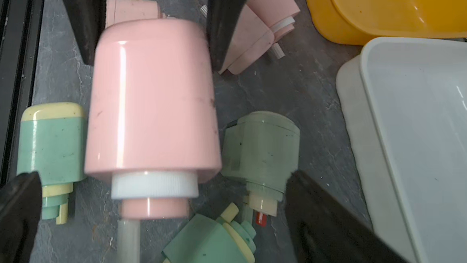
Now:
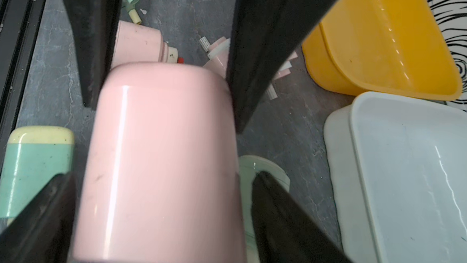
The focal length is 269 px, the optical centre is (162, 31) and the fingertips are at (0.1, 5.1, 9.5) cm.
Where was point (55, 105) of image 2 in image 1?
[66, 87]
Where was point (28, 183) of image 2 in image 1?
[44, 154]
